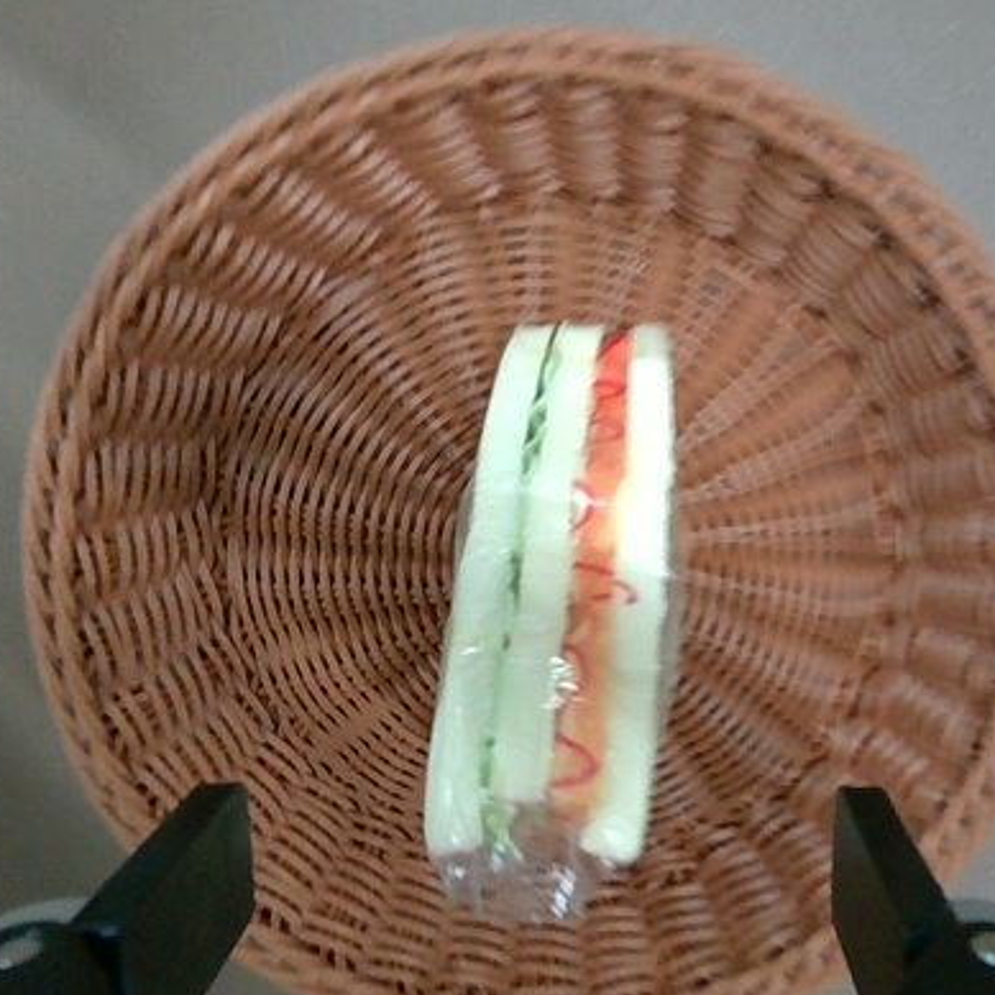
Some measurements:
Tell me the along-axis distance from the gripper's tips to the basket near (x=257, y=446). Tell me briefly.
16.0 cm from the fingertips.

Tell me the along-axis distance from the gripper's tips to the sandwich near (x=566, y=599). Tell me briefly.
7.5 cm from the fingertips.

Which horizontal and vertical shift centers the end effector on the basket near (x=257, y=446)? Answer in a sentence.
I'd say 10.3 cm left and 3.8 cm up.

